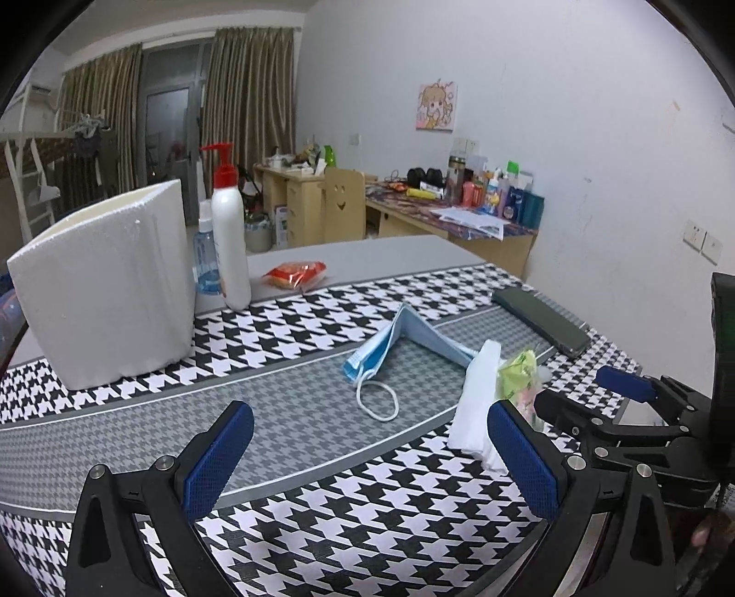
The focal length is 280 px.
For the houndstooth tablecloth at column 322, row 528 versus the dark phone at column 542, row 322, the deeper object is the dark phone.
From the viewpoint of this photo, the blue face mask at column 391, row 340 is twenty-five centimetres away.
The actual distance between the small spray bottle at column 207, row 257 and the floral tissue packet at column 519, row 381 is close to thirty-eight centimetres.
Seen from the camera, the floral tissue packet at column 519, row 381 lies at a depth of twenty centimetres.
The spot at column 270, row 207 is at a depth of two hundred forty-three centimetres.
